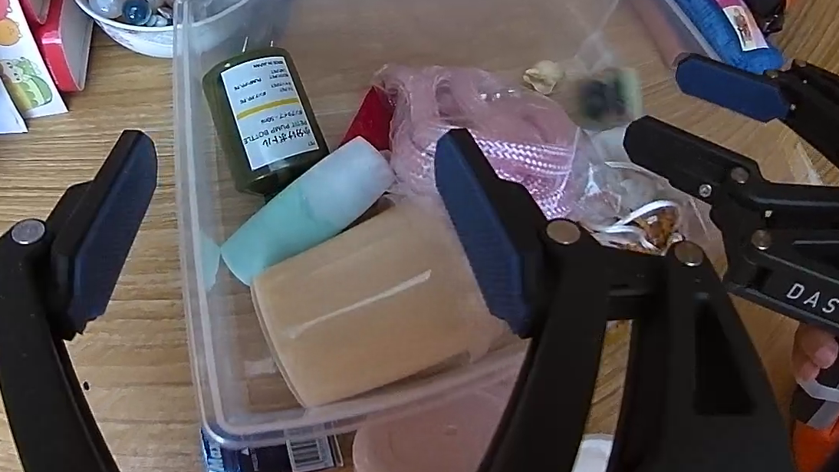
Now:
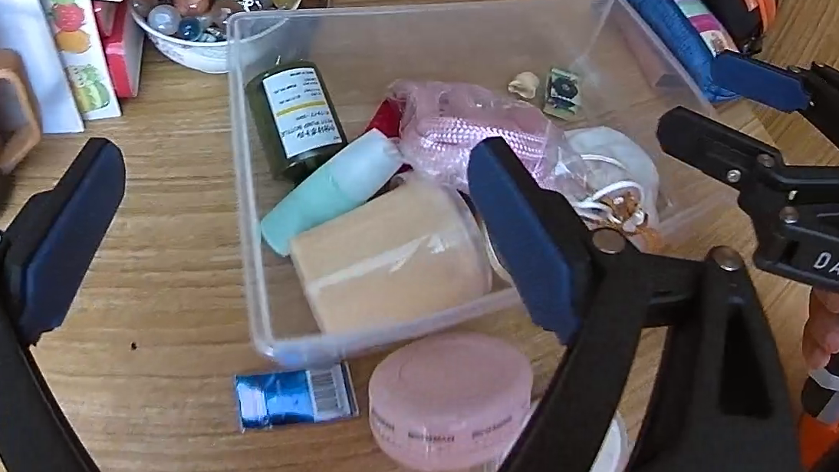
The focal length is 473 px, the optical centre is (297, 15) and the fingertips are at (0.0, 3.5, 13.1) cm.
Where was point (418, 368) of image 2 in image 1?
[410, 431]
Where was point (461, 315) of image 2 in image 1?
[462, 380]
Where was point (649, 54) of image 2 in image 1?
[668, 30]
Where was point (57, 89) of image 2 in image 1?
out of view
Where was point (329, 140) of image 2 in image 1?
[303, 147]
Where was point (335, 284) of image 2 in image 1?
[310, 337]
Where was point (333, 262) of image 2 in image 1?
[308, 307]
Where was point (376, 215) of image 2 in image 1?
[360, 246]
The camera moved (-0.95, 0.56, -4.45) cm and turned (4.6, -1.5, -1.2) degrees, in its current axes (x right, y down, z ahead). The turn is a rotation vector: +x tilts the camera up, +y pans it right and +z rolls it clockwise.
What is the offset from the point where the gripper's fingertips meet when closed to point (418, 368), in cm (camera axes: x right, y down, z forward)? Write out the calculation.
Match in image 1: (410, 431)
Lens distortion: too large to triangulate
Depth by eye ≈ 13.1 cm
Right of the camera ≈ 4.4 cm
Down from the camera ≈ 12.7 cm
From the fingertips = (right, down, depth) − fingertips = (4.4, 12.7, 13.1) − (0.0, 3.5, 13.1) = (4.4, 9.2, 0.0) cm
Between the fingers? no
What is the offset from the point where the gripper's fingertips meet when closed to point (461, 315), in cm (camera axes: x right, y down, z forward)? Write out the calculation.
Match in image 1: (462, 380)
Lens distortion: too large to triangulate
Depth by eye ≈ 12.3 cm
Right of the camera ≈ 5.3 cm
Down from the camera ≈ 9.7 cm
From the fingertips = (right, down, depth) − fingertips = (5.3, 9.7, 12.3) − (0.0, 3.5, 13.1) = (5.3, 6.2, -0.8) cm
Between the fingers? no
